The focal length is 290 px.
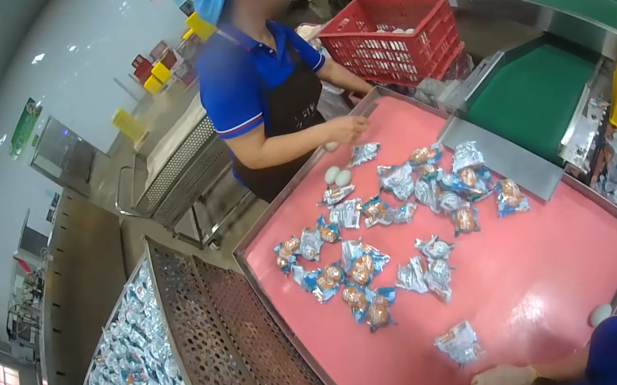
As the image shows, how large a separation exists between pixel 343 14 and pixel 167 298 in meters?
1.219

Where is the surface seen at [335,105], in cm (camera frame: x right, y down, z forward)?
(12.2, -42.5, 135.8)

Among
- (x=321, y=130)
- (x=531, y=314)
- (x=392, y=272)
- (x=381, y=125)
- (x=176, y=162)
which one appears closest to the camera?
(x=531, y=314)

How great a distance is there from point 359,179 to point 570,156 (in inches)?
24.70

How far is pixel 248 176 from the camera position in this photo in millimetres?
1036

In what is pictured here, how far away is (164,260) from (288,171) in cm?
50.6

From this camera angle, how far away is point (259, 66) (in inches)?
28.37

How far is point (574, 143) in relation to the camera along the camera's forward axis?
51.0 centimetres

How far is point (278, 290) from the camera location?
0.868 m

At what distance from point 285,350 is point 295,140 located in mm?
575

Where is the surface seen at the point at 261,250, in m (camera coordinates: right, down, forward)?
(-0.170, 0.204, 1.004)

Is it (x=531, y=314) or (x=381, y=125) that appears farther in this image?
(x=381, y=125)

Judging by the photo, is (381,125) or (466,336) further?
(381,125)

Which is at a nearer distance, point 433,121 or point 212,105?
point 212,105

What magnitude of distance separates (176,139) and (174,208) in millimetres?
776

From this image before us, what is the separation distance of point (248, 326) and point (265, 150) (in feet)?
1.539

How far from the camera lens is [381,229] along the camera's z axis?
0.770 meters

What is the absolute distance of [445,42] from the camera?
906 millimetres

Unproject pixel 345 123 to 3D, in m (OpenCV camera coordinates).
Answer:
(0.101, -0.194, 0.786)

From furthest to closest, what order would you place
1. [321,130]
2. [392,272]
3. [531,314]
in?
[321,130] > [392,272] > [531,314]

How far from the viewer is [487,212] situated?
628 mm

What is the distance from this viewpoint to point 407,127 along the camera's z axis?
869 millimetres

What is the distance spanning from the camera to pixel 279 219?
100.7 centimetres
